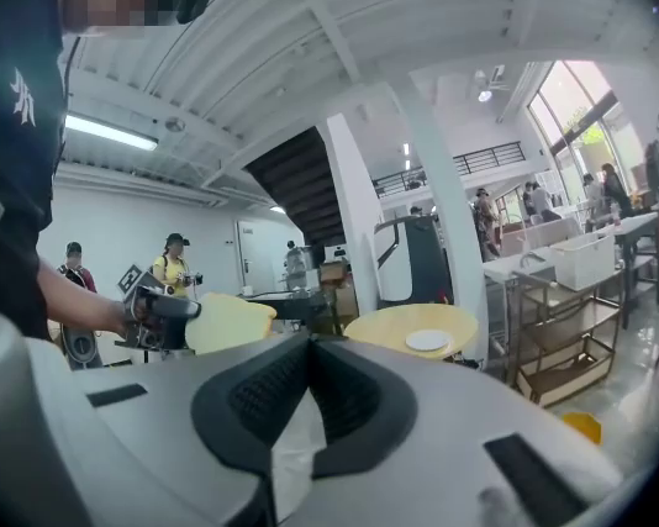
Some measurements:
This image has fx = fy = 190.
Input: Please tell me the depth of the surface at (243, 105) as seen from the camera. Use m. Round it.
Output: 1.48 metres.
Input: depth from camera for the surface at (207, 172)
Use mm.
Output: 2425 millimetres or so.
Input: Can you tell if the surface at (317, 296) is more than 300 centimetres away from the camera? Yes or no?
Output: No
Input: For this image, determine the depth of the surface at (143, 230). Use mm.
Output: About 2105 millimetres.
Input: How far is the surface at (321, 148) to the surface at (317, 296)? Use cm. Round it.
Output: About 207 centimetres.
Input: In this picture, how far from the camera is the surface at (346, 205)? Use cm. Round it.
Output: The surface at (346, 205) sits about 175 centimetres away.
